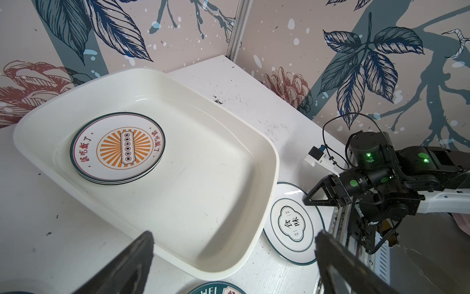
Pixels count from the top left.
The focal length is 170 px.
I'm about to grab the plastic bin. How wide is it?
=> 33.2 cm.
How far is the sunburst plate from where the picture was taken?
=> 37.9 cm.
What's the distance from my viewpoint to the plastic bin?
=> 39.7 cm.
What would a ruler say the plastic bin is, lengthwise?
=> 46.6 cm.
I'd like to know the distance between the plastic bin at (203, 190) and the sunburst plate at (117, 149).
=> 21.7 cm.
